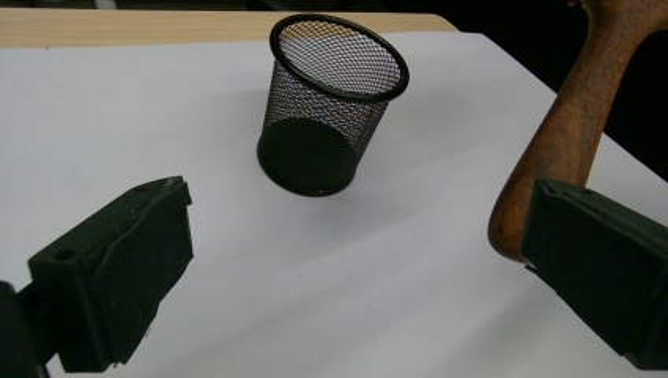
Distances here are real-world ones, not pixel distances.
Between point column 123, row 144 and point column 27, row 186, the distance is 0.060 m.
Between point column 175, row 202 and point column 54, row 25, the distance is 0.370 m.
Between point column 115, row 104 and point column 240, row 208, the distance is 0.133 m.
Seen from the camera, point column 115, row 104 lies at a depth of 0.263 m.
